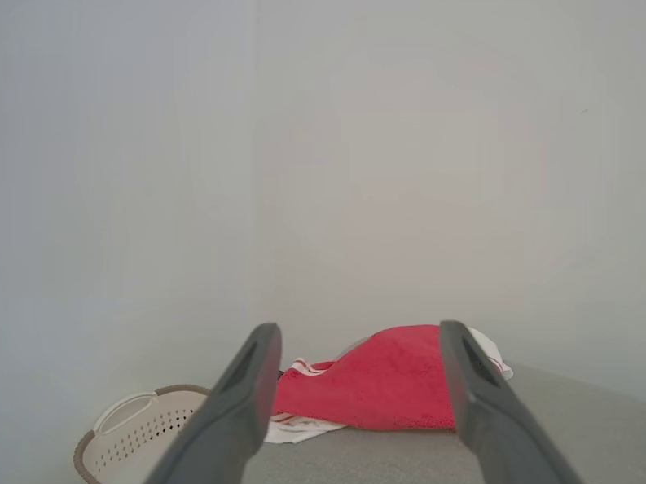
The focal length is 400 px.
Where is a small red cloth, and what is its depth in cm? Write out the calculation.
Location: (376, 389)
Opposite edges: (363, 343), (364, 428)
Apparent size = √((364 - 363)² + (428 - 343)²) = 85 px
Physical size ≈ 8.3 cm
Distance = focal length · physical size / apparent size = 400 · 8.3 / 85 = 39.1 cm
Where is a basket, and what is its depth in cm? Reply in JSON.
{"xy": [119, 451], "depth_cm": 64.4}
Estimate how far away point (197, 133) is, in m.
0.734
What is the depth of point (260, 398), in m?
0.080
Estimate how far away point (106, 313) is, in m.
0.641
